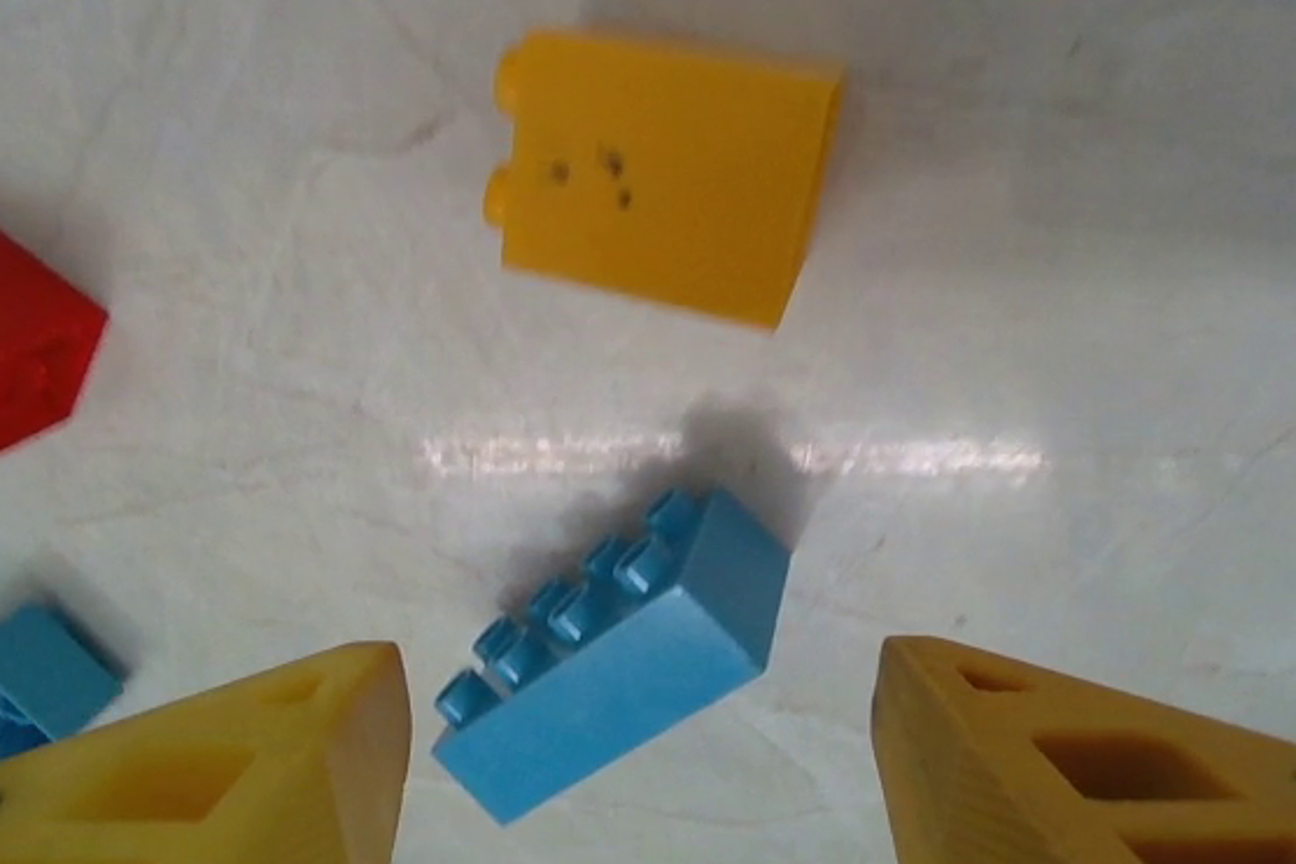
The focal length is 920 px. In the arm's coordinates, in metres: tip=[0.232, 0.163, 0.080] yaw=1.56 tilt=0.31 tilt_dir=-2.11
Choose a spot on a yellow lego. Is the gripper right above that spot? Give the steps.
Yellow lego: at (665, 175)
Where the gripper would land: (743, 430)
Gap right in the picture ≈ -0.007 m
Gap up in the picture ≈ 0.048 m
Picture right, in the arm's axes = (cos(yaw), sin(yaw)) = (cos(1.56), sin(1.56)) = (0.011, 1.000)
Picture up, in the arm's axes = (-sin(yaw), cos(yaw)) = (-1.000, 0.011)
Move = gap right × picture right + gap up × picture up = -0.007 × (0.011, 1.000) + 0.048 × (-1.000, 0.011) = (-0.048, -0.006) m
New position = tip + move = (0.232, 0.163) + (-0.048, -0.006) = (0.184, 0.157) m
Length of the move = √((-0.048)² + (-0.006)²) = 0.048 m
Lined up (within 0.02 m)? 0.048 ≥ 0.02, so no
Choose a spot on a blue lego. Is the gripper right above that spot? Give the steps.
Blue lego: at (614, 650)
Where the gripper would land: (743, 430)
Gap right in the picture ≈ -0.015 m
Gap up in the picture ≈ -0.025 m
Picture right, in the arm's axes = (cos(yaw), sin(yaw)) = (cos(1.56), sin(1.56)) = (0.011, 1.000)
Picture up, in the arm's axes = (-sin(yaw), cos(yaw)) = (-1.000, 0.011)
Move = gap right × picture right + gap up × picture up = -0.015 × (0.011, 1.000) + (-0.025) × (-1.000, 0.011) = (0.025, -0.015) m
New position = tip + move = (0.232, 0.163) + (0.025, -0.015) = (0.257, 0.148) m
Length of the move = √(0.025² + (-0.015)²) = 0.029 m
Lined up (within 0.02 m)? 0.029 ≥ 0.02, so no
